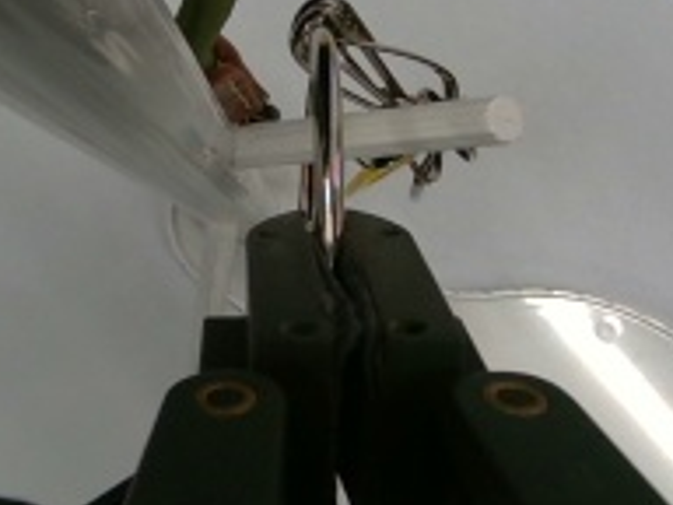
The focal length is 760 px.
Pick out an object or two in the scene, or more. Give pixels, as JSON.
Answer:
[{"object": "metal ring", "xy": [320, 135]}]

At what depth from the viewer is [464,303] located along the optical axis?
10.33 inches

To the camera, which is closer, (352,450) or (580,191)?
(352,450)

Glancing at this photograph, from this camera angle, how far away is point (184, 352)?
27.1 cm

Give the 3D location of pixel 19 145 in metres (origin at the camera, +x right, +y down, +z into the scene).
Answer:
(-0.119, -0.040, 0.274)

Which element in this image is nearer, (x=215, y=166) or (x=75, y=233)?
(x=215, y=166)

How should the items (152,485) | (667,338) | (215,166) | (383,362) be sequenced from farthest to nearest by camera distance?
(667,338), (215,166), (383,362), (152,485)

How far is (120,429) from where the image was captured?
270 mm

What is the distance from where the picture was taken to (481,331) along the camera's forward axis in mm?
261

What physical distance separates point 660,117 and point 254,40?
146 millimetres

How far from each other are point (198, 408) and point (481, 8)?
0.787ft

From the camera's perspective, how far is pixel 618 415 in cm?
26.2

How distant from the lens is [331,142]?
10.4 cm

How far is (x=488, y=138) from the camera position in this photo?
11.1 centimetres

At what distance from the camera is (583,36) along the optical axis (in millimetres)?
277

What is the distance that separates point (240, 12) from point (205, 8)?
0.596 ft

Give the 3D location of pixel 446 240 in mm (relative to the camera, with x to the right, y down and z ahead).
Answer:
(38, -5, 273)

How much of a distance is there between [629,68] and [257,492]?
0.841 feet
